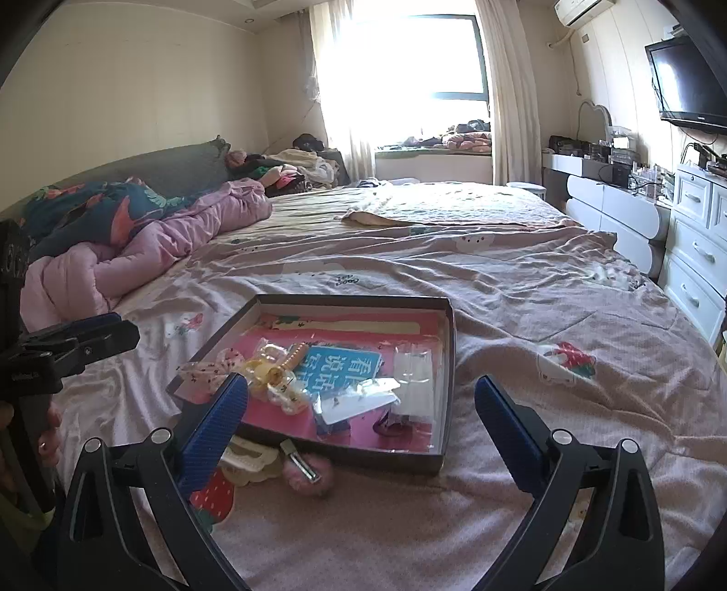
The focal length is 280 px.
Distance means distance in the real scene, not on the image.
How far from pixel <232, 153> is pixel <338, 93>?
About 1.24 m, straight-line.
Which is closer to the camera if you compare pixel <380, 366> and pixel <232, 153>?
The nearer one is pixel <380, 366>.
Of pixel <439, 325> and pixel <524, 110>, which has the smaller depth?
Pixel <439, 325> is closer to the camera.
